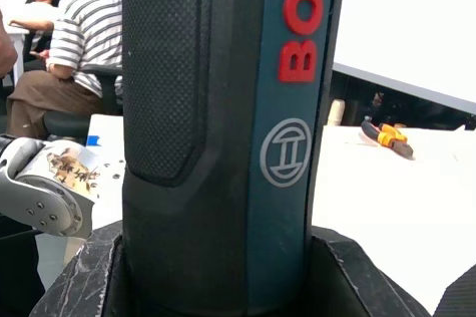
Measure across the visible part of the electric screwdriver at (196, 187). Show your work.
Real span ≈ 3.4 cm
Edges: (123, 187), (312, 187)
Span in pixels = 312 - 123 = 189 px
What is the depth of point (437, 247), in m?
0.39
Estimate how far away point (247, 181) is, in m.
0.06
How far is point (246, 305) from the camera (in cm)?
7.2
